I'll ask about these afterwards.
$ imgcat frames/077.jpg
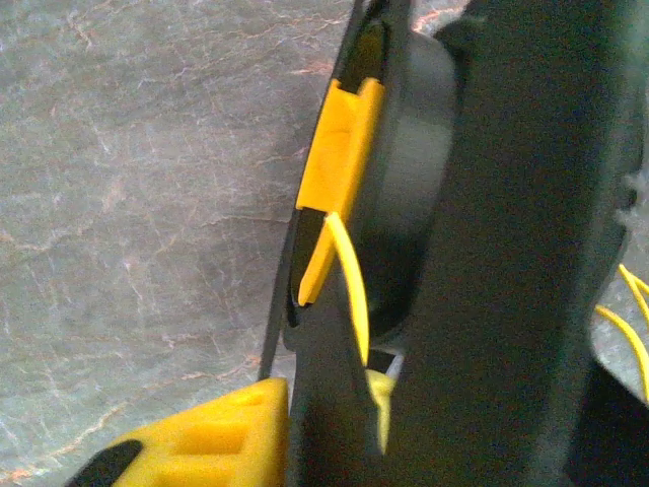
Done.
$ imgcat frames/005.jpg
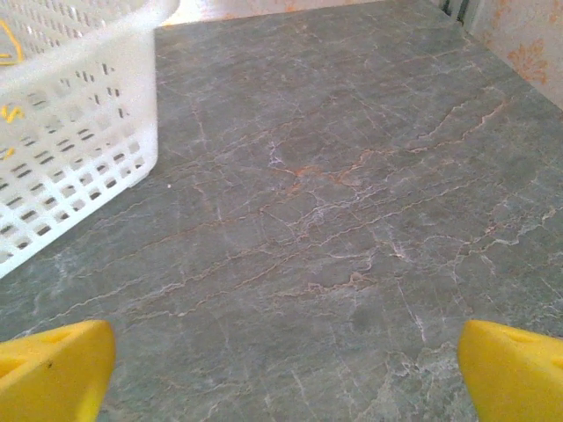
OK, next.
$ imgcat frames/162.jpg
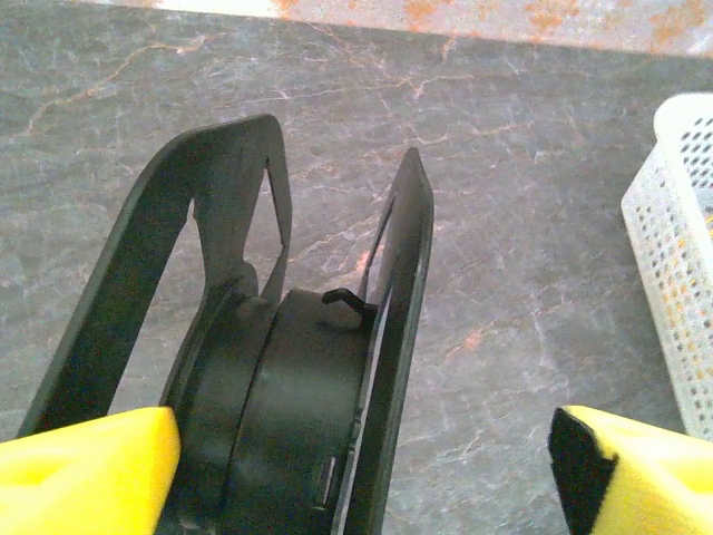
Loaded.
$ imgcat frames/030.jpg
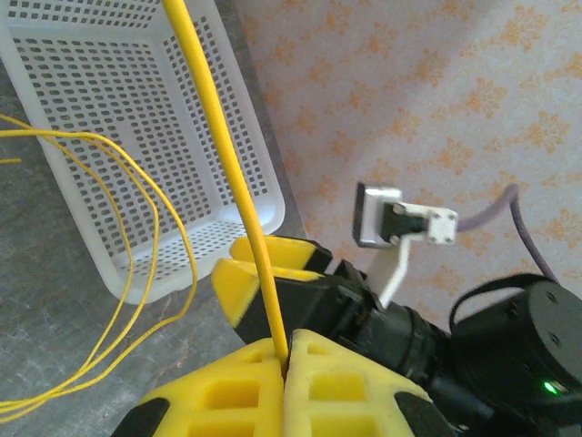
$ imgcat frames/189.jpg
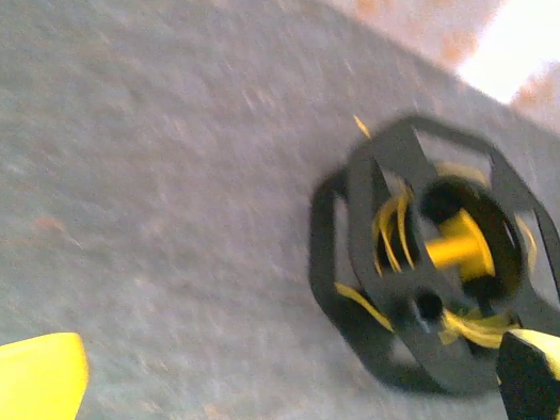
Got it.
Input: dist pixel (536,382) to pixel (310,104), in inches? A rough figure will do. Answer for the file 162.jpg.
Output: Approximately 13 inches.
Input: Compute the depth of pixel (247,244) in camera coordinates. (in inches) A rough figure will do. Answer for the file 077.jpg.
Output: Approximately 11 inches.
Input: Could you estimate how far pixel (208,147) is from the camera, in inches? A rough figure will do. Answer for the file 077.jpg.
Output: Approximately 10 inches.
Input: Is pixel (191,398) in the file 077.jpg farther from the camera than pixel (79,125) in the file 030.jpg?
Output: No.
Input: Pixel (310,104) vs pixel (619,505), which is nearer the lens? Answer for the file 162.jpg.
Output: Pixel (619,505).
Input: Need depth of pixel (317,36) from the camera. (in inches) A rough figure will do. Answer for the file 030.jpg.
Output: Approximately 25 inches.
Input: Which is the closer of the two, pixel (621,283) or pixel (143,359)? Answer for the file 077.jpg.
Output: Pixel (143,359).
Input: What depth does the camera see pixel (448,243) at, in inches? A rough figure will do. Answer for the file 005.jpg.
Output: Approximately 7 inches.
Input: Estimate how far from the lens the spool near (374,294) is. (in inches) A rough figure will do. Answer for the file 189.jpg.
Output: Approximately 12 inches.
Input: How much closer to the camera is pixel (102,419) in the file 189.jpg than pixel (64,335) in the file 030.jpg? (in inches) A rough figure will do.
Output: 4 inches.
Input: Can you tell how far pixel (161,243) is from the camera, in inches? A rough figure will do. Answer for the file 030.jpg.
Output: Approximately 18 inches.
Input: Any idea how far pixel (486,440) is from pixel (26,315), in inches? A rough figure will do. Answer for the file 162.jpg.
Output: Approximately 15 inches.
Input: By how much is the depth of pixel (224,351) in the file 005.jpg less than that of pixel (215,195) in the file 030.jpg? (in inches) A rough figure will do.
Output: 15 inches.
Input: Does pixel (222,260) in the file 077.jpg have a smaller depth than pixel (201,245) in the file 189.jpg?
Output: Yes.
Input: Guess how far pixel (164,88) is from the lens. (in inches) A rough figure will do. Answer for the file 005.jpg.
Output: Approximately 12 inches.
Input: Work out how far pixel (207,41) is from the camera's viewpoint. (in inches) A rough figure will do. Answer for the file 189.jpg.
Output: Approximately 18 inches.
